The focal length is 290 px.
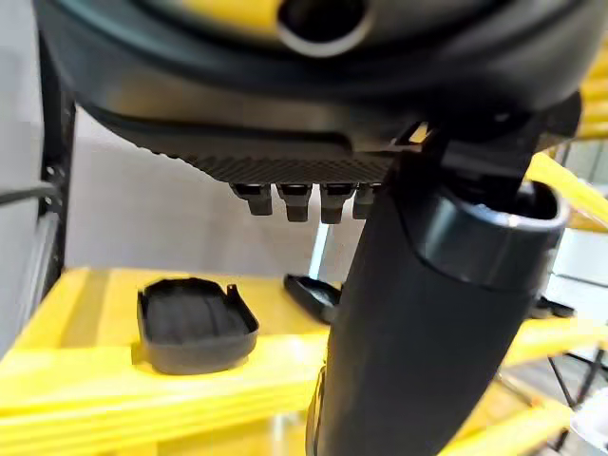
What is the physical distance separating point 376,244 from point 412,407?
4.0cm

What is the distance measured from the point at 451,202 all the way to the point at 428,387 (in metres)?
0.043

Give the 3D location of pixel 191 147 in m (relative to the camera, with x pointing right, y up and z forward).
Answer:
(-0.029, 0.021, 0.065)

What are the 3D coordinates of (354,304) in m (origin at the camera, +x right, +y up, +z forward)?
(0.009, -0.016, 0.070)

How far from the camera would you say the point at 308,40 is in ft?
0.140

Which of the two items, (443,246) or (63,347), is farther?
(63,347)

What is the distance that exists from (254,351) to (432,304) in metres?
0.342

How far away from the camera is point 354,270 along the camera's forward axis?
72mm

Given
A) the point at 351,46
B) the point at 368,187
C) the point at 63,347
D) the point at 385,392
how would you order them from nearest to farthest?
the point at 351,46
the point at 385,392
the point at 368,187
the point at 63,347

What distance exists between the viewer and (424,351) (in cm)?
6.3

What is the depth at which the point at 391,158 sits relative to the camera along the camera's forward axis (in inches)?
2.66

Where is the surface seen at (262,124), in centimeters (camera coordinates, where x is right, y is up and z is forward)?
(-1.1, 2.3, 5.6)

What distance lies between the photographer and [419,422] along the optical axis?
69 millimetres

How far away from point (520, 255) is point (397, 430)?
52 millimetres

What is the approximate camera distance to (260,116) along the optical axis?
0.054 m

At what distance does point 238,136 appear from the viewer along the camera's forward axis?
60 millimetres

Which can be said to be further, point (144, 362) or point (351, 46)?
point (144, 362)

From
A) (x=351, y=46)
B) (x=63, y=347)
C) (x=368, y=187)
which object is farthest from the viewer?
(x=63, y=347)

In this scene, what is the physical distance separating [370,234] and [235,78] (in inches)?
1.61

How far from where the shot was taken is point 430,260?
55 millimetres

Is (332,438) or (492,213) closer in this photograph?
(492,213)

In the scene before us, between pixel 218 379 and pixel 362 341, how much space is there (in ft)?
0.931

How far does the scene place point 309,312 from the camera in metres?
0.515
